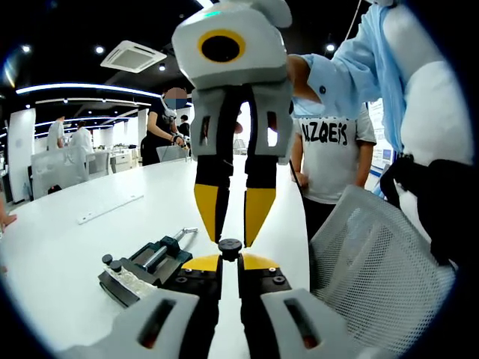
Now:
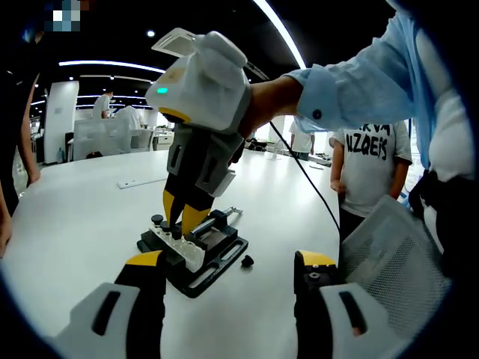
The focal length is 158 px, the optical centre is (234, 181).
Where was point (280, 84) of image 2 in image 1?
moved
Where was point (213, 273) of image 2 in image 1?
hidden
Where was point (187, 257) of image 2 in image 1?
[141, 296]
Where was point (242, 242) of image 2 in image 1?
hidden
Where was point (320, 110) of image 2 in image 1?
moved
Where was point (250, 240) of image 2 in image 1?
hidden
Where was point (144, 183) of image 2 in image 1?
[101, 214]
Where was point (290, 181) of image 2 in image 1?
hidden
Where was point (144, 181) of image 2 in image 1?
[100, 211]
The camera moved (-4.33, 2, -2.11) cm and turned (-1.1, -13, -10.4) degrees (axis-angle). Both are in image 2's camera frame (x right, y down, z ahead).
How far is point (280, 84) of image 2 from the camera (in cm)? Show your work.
In image 1: it moved, so can't triangulate
Estimated depth: about 15.5 cm
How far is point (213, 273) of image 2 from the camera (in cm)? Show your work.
In image 1: hidden, so can't triangulate
Estimated depth: about 19.6 cm
